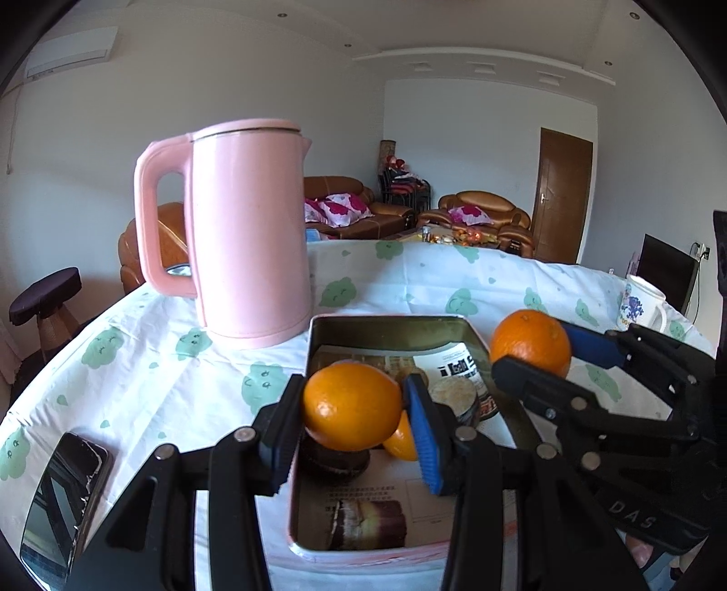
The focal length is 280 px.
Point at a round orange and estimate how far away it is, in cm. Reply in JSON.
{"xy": [352, 403], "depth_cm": 9.4}
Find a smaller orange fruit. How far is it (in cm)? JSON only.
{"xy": [400, 444], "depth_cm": 16.0}
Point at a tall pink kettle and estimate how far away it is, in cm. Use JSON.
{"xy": [241, 171], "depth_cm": 20.7}
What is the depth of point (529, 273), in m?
0.41
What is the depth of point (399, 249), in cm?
42.3
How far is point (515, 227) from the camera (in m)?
3.04
